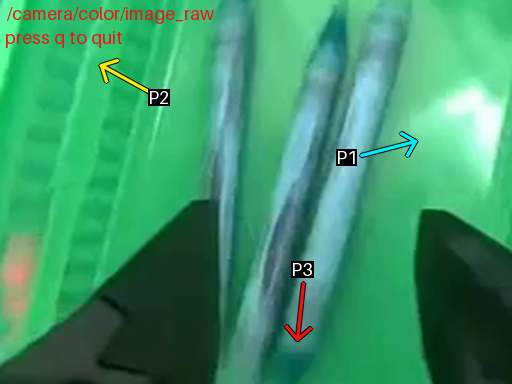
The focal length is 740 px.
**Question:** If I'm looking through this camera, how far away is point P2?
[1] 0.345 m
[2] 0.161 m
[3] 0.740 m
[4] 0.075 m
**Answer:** [2]

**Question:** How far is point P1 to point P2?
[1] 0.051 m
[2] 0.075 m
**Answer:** [2]

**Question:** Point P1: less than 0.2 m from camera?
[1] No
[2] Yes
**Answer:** [2]

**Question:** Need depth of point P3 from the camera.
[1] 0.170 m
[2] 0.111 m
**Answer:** [1]

